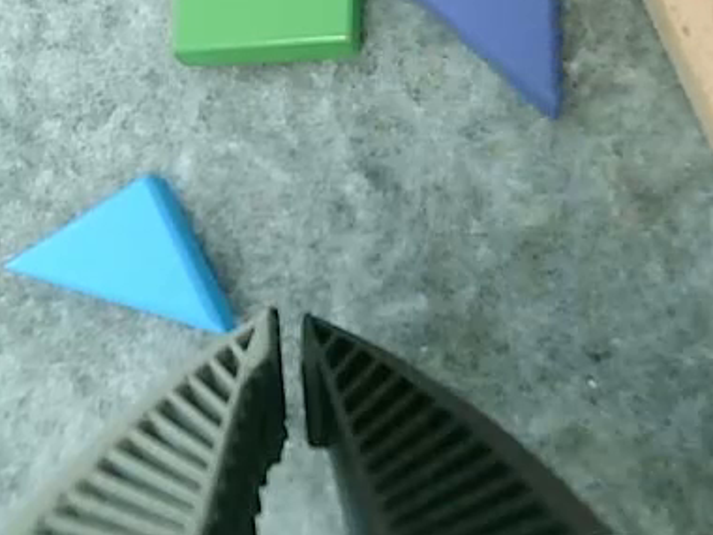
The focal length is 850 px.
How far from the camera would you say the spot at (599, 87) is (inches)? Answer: That's 6.1 in.
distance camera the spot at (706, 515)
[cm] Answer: The spot at (706, 515) sits about 14.3 cm away.
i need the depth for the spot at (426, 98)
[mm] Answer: The depth is 156 mm.
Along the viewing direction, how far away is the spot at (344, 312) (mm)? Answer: About 159 mm from the camera.
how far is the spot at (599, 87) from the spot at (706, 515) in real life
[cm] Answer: Around 7.5 cm, point to point.
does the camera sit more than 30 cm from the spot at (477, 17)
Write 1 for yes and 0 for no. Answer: 0
